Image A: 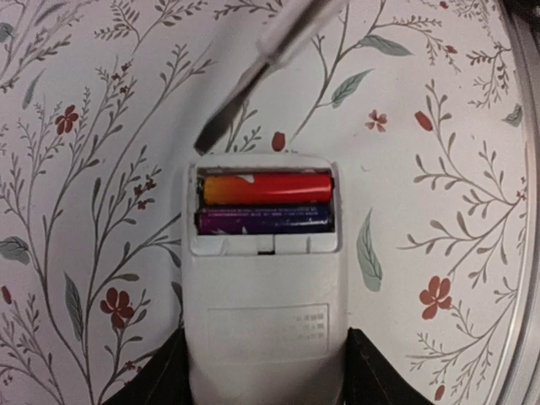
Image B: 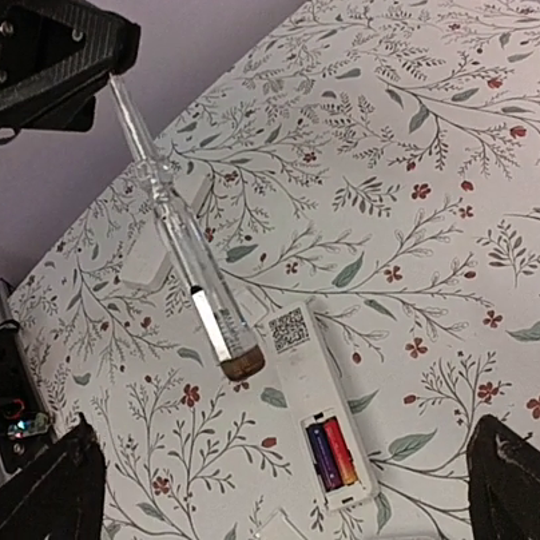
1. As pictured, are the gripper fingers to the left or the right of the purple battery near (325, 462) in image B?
Left.
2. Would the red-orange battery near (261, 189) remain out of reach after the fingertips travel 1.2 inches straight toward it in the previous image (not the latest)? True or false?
True.
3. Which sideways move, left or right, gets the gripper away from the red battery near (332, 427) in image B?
Left.
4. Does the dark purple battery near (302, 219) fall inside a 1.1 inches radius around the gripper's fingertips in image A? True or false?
False.
